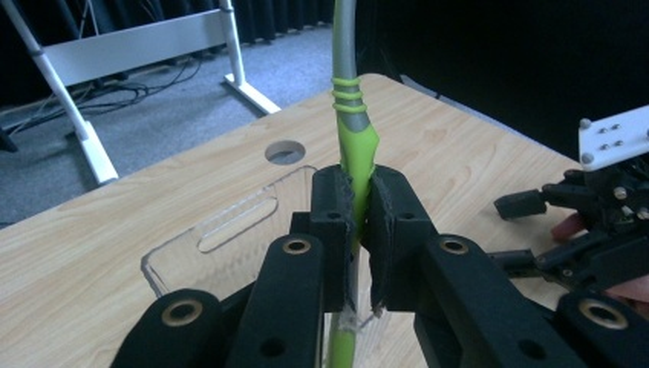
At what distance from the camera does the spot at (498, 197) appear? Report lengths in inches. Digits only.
13.8
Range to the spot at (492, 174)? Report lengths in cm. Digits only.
37.8
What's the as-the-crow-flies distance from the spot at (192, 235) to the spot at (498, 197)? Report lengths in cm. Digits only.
31.1
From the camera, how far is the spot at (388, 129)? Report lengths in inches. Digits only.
17.4
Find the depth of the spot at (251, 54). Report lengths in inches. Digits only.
81.3
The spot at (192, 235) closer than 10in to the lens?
Yes
